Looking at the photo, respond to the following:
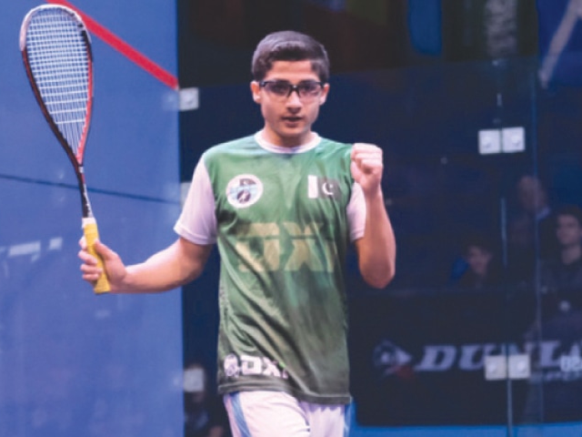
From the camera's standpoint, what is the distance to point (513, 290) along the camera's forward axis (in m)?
9.87

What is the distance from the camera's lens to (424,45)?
10.2 meters

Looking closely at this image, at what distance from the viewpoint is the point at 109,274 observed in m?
5.37

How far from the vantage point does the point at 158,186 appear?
419 inches

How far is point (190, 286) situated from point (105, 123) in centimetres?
129

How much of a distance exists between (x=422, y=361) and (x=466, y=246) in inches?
18.9

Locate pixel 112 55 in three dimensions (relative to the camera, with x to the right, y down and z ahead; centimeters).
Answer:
(-67, -61, 994)

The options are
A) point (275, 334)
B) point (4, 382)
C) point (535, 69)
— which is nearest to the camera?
point (275, 334)

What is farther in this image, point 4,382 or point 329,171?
point 4,382

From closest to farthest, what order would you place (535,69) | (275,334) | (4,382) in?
(275,334)
(4,382)
(535,69)

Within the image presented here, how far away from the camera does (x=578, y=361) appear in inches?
382

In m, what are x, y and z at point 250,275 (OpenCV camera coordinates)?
(-0.08, 0.12, 5.38)

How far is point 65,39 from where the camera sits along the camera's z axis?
7149 mm

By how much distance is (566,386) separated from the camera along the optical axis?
9741mm

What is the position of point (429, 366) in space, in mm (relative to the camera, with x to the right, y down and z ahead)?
(529, 564, 10054)

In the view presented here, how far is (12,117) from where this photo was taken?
28.0ft

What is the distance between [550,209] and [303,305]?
4.54 metres

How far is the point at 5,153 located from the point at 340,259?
321 cm

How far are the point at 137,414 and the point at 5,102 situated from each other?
2.16 m

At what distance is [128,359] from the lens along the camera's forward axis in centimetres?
1016

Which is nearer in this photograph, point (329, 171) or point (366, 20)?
point (329, 171)

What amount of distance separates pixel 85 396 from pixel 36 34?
97.4 inches

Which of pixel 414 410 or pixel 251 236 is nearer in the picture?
pixel 251 236
